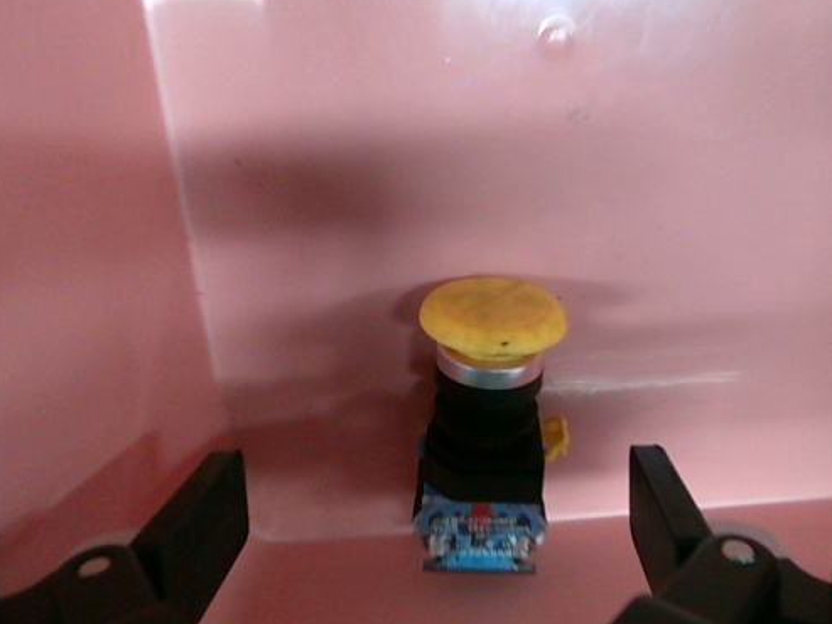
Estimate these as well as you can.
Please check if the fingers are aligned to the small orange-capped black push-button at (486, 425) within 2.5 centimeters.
Yep
